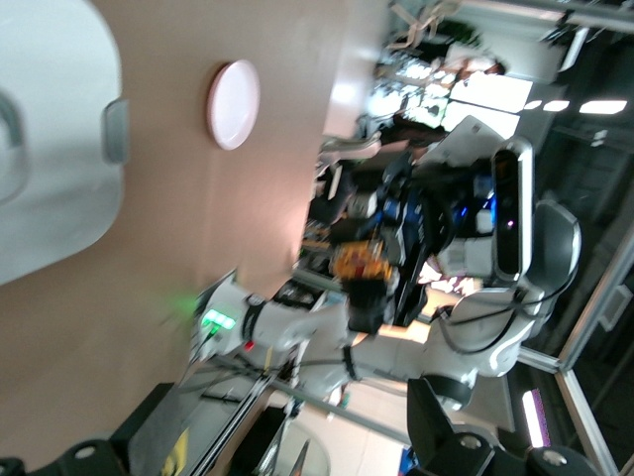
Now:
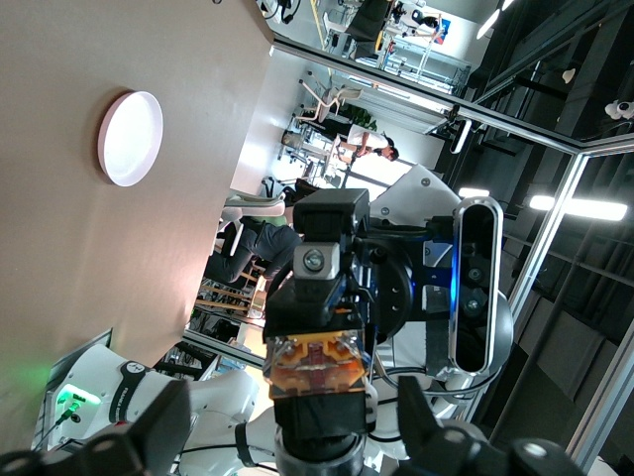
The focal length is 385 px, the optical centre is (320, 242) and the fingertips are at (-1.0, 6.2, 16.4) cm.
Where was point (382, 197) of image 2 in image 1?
[442, 143]
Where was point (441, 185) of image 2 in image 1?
[489, 130]
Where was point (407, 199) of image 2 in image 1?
[460, 145]
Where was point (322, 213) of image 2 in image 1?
[367, 173]
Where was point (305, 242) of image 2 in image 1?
[357, 192]
